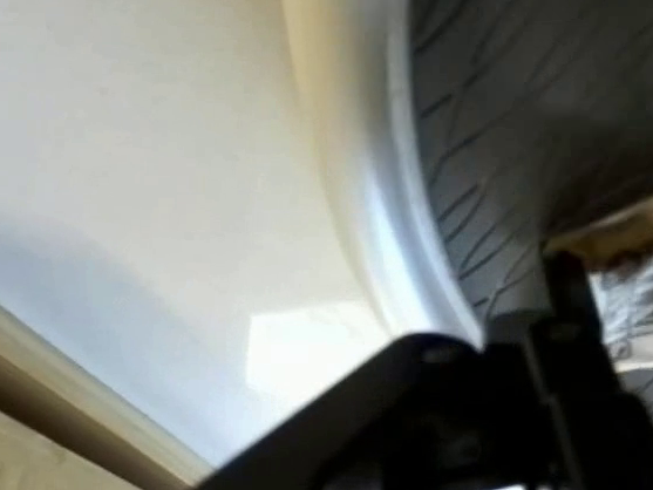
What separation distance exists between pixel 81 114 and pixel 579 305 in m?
0.10

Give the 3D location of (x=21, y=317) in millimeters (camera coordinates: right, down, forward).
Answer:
(-74, 18, 229)

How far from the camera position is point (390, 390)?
0.365ft

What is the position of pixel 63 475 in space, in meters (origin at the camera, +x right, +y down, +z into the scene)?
(-0.064, 0.057, 0.230)

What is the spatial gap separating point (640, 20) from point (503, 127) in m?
0.03

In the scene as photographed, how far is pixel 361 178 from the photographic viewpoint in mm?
142

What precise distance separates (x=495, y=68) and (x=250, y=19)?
0.05 m

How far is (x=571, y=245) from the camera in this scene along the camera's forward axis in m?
0.15

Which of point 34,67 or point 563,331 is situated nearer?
point 563,331

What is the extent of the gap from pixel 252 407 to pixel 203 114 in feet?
0.40

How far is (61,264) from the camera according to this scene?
8.34 inches

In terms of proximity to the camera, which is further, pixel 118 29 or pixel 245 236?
pixel 245 236

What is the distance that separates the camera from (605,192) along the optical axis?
14.6 cm

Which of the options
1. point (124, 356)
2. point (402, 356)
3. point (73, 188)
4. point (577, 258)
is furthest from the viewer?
point (124, 356)

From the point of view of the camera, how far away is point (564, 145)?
138mm

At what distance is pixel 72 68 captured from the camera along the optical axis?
0.16 meters

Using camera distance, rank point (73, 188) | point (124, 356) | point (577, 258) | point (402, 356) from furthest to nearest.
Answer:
point (124, 356)
point (73, 188)
point (577, 258)
point (402, 356)

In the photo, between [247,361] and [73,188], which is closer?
[73,188]

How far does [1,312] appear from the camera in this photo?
0.23 metres

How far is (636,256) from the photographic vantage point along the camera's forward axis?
0.521 ft

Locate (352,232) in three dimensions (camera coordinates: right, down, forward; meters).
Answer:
(0.005, -0.002, 0.155)

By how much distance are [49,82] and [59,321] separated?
0.269 feet
